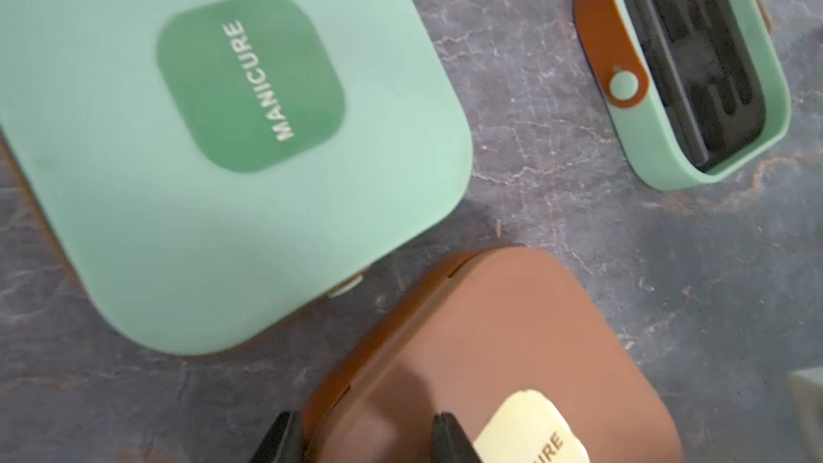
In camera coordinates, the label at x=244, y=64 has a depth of 0.092 meters.
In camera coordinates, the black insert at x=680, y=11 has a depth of 0.188 meters.
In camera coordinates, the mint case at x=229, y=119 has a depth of 0.089 meters.
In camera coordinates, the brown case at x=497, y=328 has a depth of 0.107 meters.
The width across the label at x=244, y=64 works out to 0.040 meters.
